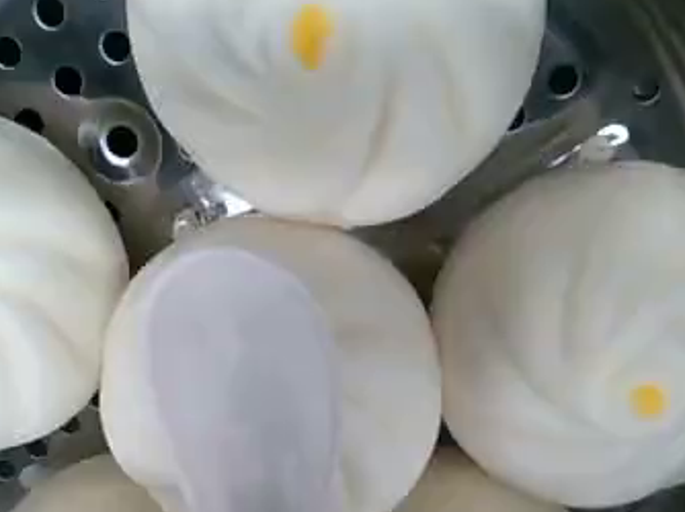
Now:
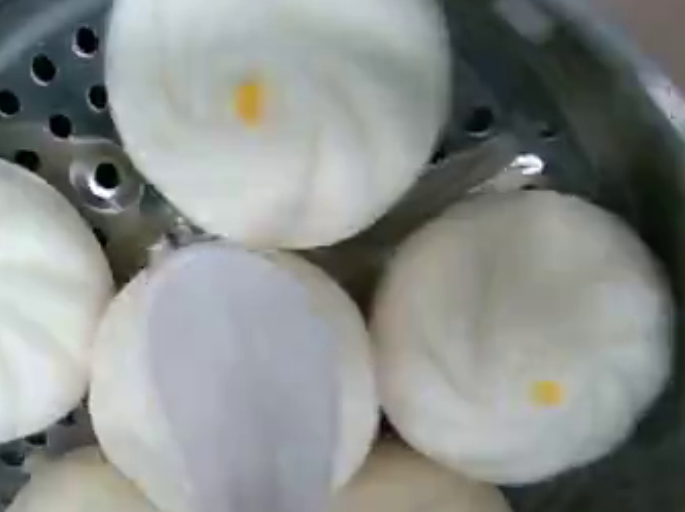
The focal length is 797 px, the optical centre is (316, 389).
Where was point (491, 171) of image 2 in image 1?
[574, 140]
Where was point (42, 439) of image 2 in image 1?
[43, 447]
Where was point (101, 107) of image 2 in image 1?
[120, 58]
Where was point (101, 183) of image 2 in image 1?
[115, 150]
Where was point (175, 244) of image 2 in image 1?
[200, 221]
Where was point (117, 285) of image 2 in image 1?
[134, 268]
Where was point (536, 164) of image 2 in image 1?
[623, 135]
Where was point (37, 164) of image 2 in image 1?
[40, 125]
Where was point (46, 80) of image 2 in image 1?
[52, 26]
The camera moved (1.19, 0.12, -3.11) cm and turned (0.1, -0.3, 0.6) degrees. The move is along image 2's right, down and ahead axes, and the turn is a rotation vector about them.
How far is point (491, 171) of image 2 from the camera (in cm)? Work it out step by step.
Match in image 1: (574, 140)
Lens distortion: small
Corrected for the turn = (574, 140) rotated by (-0.1, 0.3, -0.6) degrees = (576, 138)
Disparity in x = 576 - 491 = 85 px
Pixels from centre = 576 - 316 = 260 px
Depth = (focal length × move right - pixels from centre × move ahead) / disparity = (797 × 1.19 - 260 × (-3.11)) / 85 = (948.43 - (-808.6)) / 85 = 1757.03 / 85 = 20.7 cm
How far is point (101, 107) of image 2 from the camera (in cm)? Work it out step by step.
Match in image 1: (120, 58)
Lens distortion: small
Corrected for the turn = (120, 58) rotated by (-0.1, 0.3, -0.6) degrees = (121, 62)
Disparity in y = 62 - 107 = -45 px
Pixels from centre = 62 - 389 = -327 px
Depth = (focal length × move down - pixels from centre × move ahead) / disparity = (797 × 0.12 - (-327) × (-3.11)) / (-45) = (95.64 - 1016.97) / (-45) = -921.33 / (-45) = 20.5 cm
